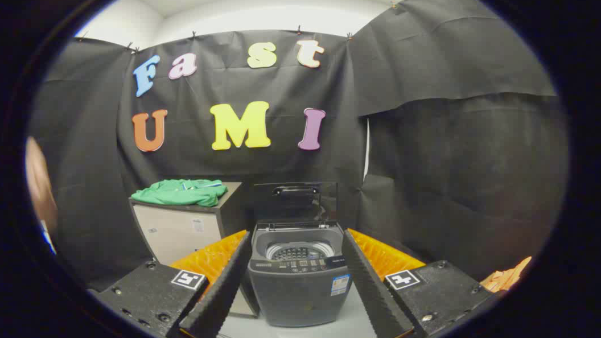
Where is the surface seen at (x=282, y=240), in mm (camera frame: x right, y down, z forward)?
(-76, 352, 723)

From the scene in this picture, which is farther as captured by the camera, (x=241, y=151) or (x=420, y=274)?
(x=241, y=151)

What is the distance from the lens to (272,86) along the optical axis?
1.02 meters

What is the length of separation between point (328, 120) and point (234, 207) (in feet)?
2.76

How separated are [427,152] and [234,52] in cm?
129.9

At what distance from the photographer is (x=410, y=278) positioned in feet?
0.21

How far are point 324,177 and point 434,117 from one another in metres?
0.79

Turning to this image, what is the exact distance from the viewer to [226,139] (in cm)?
102.4

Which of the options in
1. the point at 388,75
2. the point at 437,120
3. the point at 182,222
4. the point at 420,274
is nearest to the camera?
the point at 420,274

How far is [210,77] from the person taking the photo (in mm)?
919

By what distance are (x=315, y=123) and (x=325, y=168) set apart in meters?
0.34

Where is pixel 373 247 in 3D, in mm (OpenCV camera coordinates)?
(54, 67, 117)

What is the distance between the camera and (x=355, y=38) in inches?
36.12

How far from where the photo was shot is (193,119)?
3.121ft

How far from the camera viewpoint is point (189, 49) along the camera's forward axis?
821 mm

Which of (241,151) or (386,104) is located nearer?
(386,104)

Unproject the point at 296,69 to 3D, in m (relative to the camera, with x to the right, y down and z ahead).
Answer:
(-0.024, -0.739, 1.029)

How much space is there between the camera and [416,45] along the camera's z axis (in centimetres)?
49.5

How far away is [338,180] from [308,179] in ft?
0.65

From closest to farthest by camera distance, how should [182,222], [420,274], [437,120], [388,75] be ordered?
[420,274] → [182,222] → [437,120] → [388,75]

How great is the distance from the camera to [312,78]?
1.07m

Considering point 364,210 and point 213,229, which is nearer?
point 213,229

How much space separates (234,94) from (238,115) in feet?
0.54
